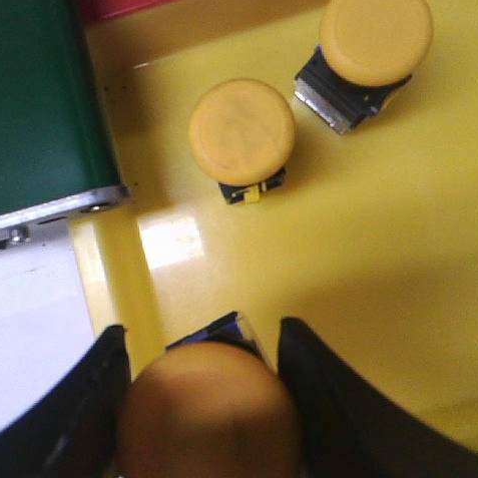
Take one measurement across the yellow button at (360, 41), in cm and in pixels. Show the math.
Real span: about 3.7 cm
Edges: (321, 41), (430, 41)
Span in pixels = 430 - 321 = 109 px
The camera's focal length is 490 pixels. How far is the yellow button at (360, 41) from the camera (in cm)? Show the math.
Distance = focal length * real span / span in pixels = 490 * 3.7 / 109 = 16.6 cm
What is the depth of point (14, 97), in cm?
19.1
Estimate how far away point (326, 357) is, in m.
0.095
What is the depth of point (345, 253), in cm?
24.1
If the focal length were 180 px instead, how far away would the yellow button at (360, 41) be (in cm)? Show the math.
Distance = focal length * real span / span in pixels = 180 * 3.7 / 109 = 6.1 cm
